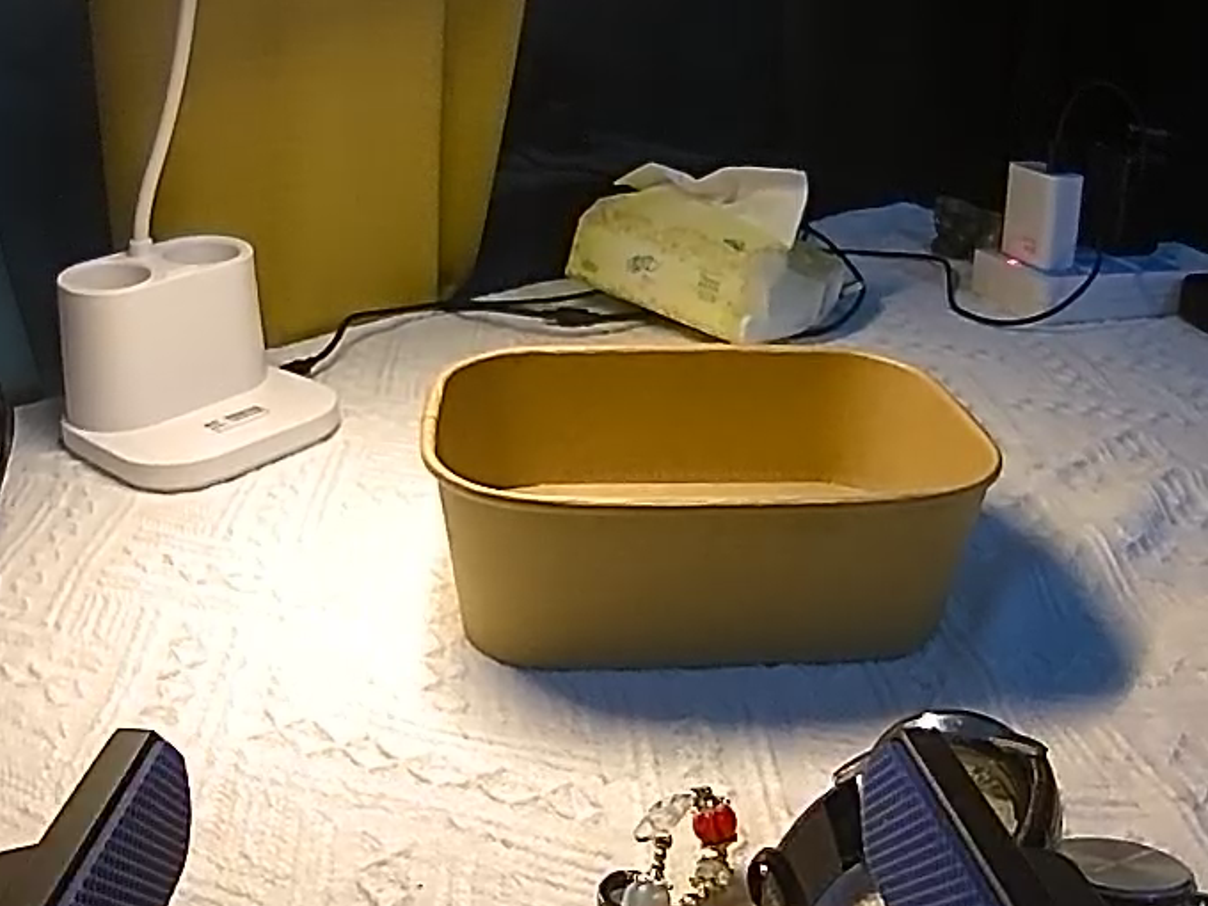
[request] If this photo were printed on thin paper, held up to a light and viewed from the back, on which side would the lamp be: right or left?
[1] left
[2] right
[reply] 2
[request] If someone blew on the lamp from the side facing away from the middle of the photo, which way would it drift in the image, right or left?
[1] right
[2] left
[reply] 1
